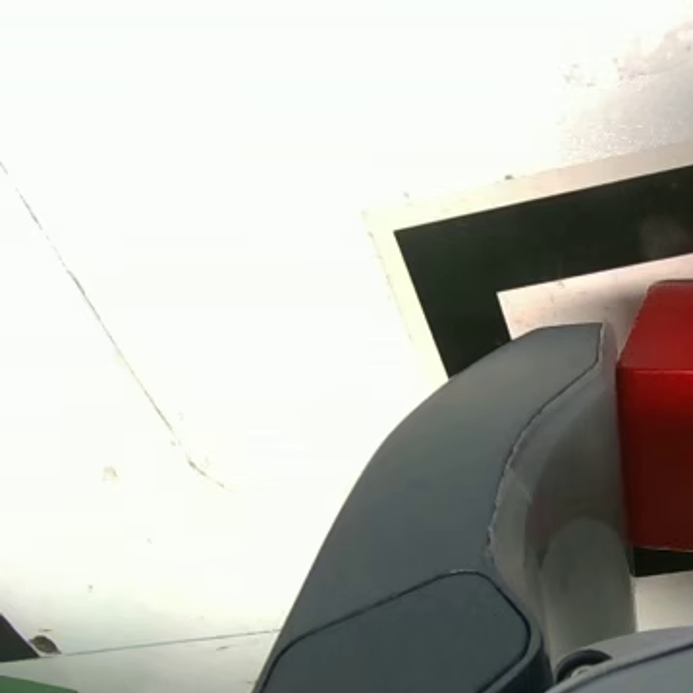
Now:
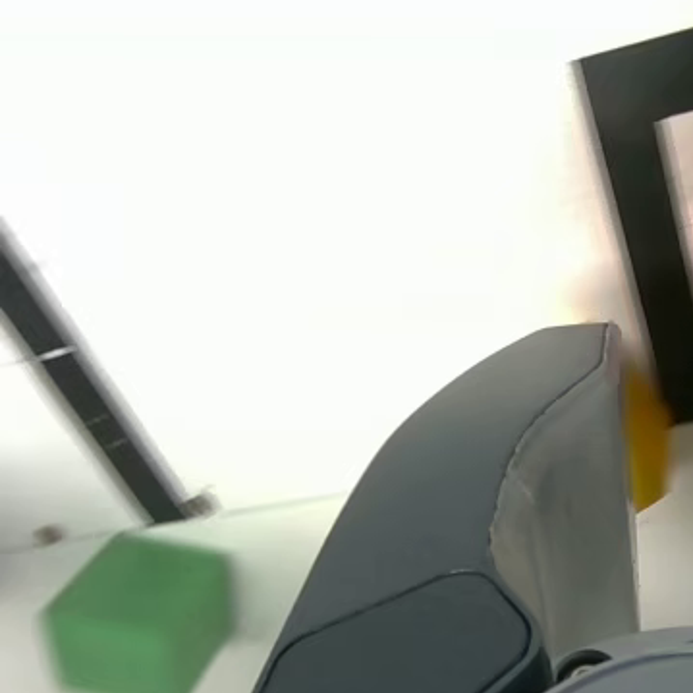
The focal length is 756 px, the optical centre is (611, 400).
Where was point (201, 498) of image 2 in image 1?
[43, 638]
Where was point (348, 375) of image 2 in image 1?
[183, 528]
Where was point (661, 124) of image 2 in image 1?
[494, 296]
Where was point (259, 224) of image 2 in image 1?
[71, 378]
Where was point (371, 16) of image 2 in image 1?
[167, 176]
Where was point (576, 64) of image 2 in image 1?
[396, 233]
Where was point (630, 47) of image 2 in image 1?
[453, 217]
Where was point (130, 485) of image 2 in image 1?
out of view
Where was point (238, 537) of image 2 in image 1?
[85, 676]
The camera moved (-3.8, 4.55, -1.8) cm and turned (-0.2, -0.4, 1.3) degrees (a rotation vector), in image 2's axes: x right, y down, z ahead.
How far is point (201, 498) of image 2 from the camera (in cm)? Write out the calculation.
Match in image 1: (43, 638)
Lens distortion: too large to triangulate
Estimated depth ~ 25.9 cm
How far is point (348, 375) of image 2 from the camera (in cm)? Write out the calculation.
Match in image 1: (183, 528)
Lens distortion: small
Without the rotation = (183, 528) rotated by (0.2, 0.4, -1.3) degrees = (193, 534)
Shift in y = 534 - 375 = 159 px
Pixels from centre = 534 - 400 = 134 px
Depth = (focal length * move down - pixels from centre * move ahead) / shift = (756 * 4.55 - 134 * (-1.8)) / 159 = (3439.8 - (-241.2)) / 159 = 3681 / 159 = 23.2 cm
